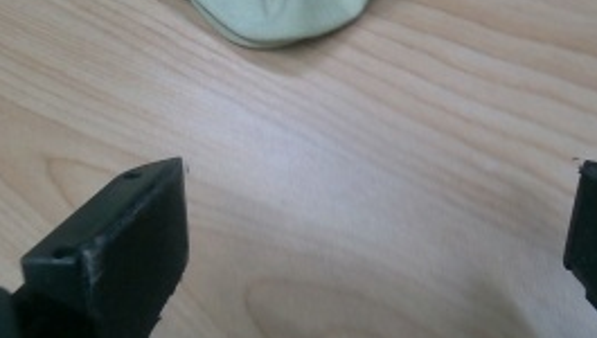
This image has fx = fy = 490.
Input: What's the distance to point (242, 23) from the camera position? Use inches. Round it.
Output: about 6 inches
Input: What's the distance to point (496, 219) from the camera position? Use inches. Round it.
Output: about 5 inches
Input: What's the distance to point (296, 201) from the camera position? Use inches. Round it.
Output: about 5 inches
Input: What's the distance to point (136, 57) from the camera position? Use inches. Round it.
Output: about 7 inches
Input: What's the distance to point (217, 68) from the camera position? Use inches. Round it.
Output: about 6 inches
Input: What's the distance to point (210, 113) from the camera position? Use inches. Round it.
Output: about 6 inches
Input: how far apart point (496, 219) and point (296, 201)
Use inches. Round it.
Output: about 2 inches
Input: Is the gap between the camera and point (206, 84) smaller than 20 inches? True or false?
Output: true
